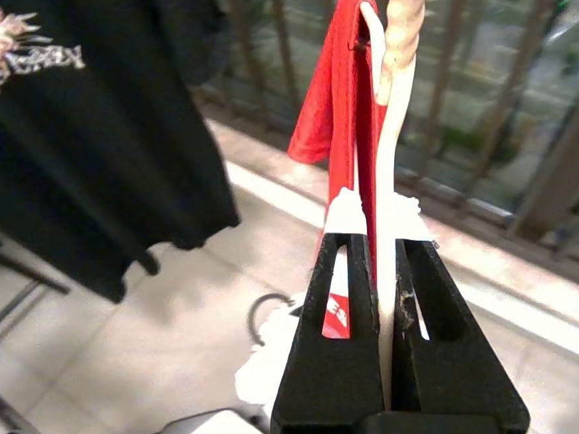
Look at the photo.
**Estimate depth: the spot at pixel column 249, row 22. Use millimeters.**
1058 millimeters

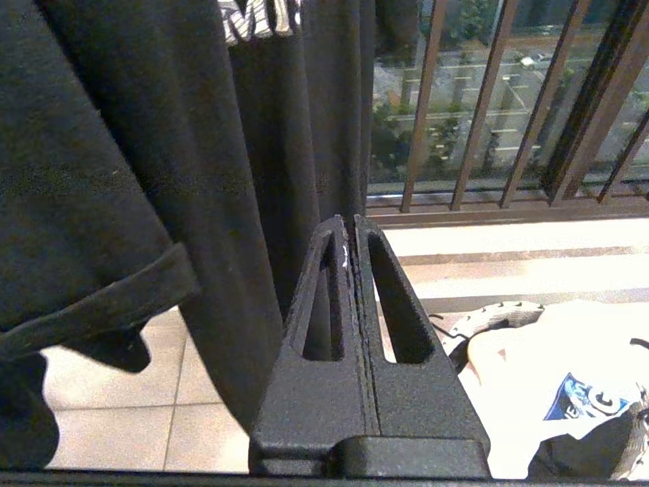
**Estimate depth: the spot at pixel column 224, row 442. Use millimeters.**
1072 millimeters

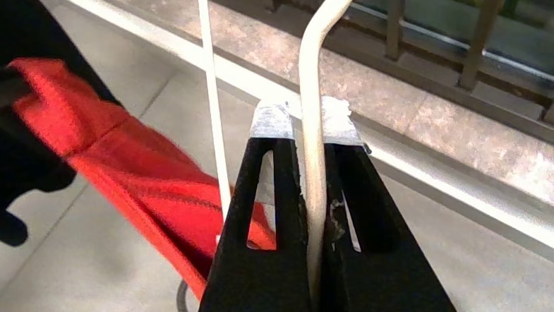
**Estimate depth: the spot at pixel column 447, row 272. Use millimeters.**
958 millimeters

